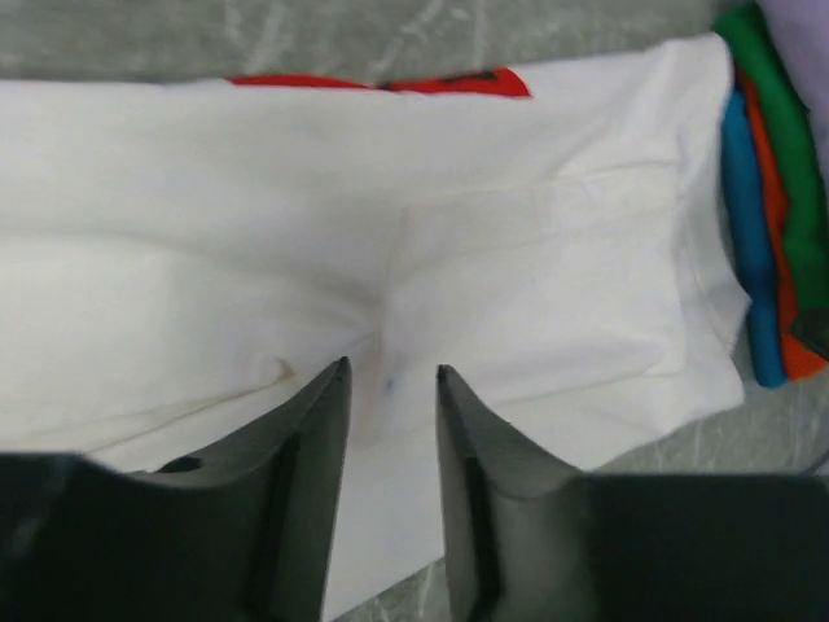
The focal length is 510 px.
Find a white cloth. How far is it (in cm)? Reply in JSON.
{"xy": [298, 201], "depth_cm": 20.9}
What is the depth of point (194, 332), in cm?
19.5
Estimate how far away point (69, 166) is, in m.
0.17
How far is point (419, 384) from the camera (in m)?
0.24
